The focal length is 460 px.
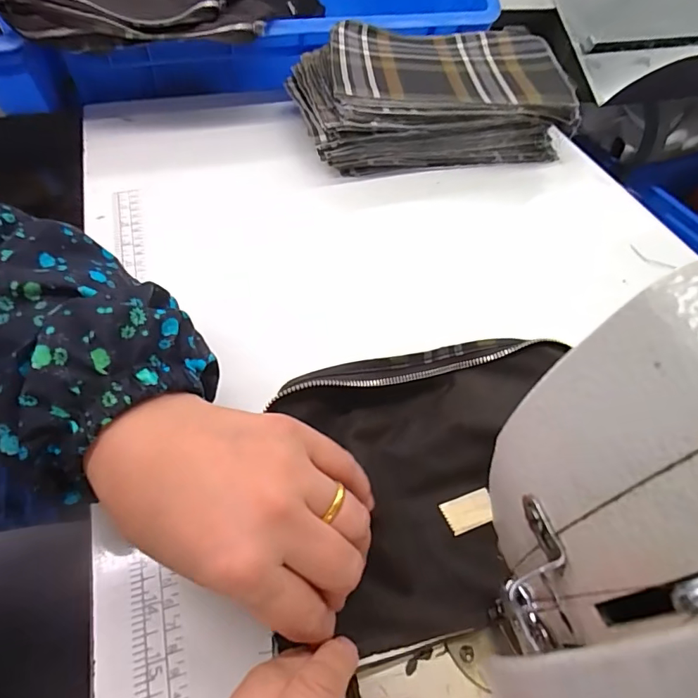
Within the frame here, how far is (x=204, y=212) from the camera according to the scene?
0.44 m

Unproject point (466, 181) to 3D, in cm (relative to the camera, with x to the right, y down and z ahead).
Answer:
(12.5, -17.9, 48.9)

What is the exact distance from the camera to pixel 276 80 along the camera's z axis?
0.55 meters

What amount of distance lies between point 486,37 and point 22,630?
69.8 cm

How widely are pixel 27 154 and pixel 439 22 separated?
516mm

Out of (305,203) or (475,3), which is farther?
(475,3)

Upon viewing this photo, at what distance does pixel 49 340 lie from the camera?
20.3cm

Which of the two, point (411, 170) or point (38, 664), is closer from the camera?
point (38, 664)

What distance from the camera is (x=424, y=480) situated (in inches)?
11.02

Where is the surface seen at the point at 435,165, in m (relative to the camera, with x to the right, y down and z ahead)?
(0.093, -0.198, 0.490)

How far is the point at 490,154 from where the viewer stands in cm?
49.7

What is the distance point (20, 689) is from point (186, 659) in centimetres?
16.5

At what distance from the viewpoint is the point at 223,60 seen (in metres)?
0.51

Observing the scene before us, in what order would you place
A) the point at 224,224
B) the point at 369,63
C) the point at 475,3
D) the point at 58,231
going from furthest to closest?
the point at 475,3
the point at 369,63
the point at 224,224
the point at 58,231

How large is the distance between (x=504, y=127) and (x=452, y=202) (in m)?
0.11

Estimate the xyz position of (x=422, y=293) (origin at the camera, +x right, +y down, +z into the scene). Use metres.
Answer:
(0.080, -0.061, 0.499)

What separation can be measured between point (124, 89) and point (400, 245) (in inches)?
14.21

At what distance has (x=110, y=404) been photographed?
20.3 centimetres

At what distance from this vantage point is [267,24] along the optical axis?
1.542 ft

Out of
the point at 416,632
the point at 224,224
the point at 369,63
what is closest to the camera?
the point at 416,632

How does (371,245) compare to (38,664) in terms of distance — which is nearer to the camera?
(38,664)

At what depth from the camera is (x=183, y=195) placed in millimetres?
437

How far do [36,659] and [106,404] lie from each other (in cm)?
22.2
